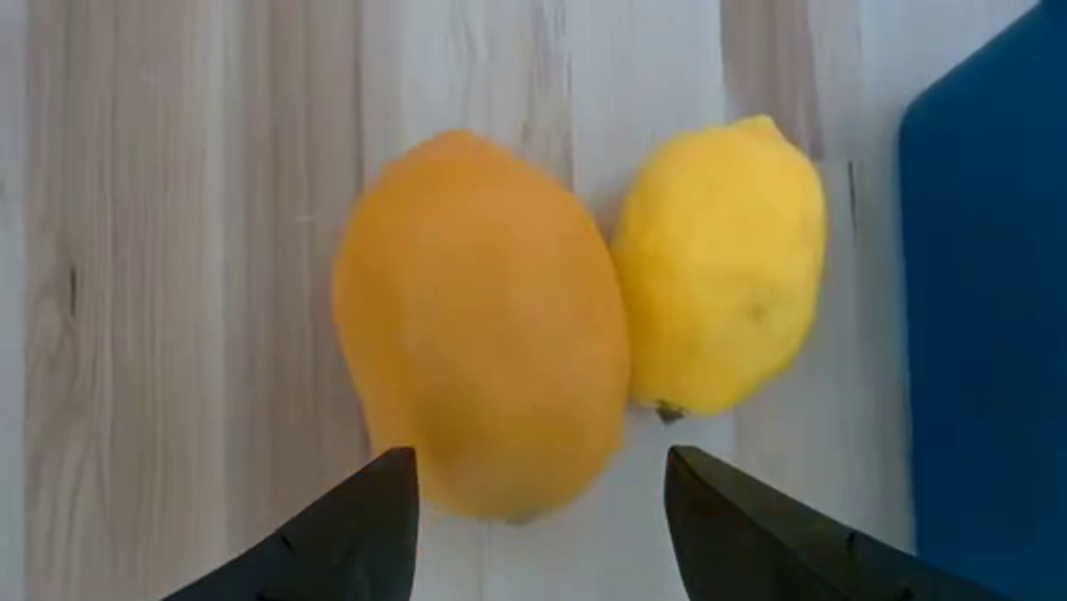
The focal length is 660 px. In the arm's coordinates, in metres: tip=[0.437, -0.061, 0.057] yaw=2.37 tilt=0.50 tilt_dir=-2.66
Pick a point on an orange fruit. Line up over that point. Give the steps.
Orange fruit: at (483, 321)
Going straight down, the gripper lands at: (532, 478)
Gap right in the picture ≈ -0.010 m
Gap up in the picture ≈ 0.027 m
Picture right, in the arm's axes = (cos(yaw), sin(yaw)) = (cos(2.37), sin(2.37)) = (-0.717, 0.697)
Picture up, in the arm's axes = (-sin(yaw), cos(yaw)) = (-0.697, -0.717)
Move = gap right × picture right + gap up × picture up = -0.010 × (-0.717, 0.697) + 0.027 × (-0.697, -0.717) = (-0.012, -0.026) m
Goal = tip + move = (0.437, -0.061) + (-0.012, -0.026) = (0.425, -0.087) m
Length of the move = √((-0.012)² + (-0.026)²) = 0.029 m
Lined up to begin with (within 0.02 m)? 0.029 ≥ 0.02, so no
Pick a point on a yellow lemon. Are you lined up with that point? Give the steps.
Yellow lemon: at (723, 263)
Going straight down, the gripper lands at: (532, 478)
Gap right in the picture ≈ 0.040 m
Gap up in the picture ≈ 0.042 m
Picture right, in the arm's axes = (cos(yaw), sin(yaw)) = (cos(2.37), sin(2.37)) = (-0.717, 0.697)
Picture up, in the arm's axes = (-sin(yaw), cos(yaw)) = (-0.697, -0.717)
Move = gap right × picture right + gap up × picture up = 0.040 × (-0.717, 0.697) + 0.042 × (-0.697, -0.717) = (-0.058, -0.002) m
Goal = tip + move = (0.437, -0.061) + (-0.058, -0.002) = (0.379, -0.063) m
Length of the move = √((-0.058)² + (-0.002)²) = 0.058 m
Lined up (within 0.02 m)? 0.058 ≥ 0.02, so no
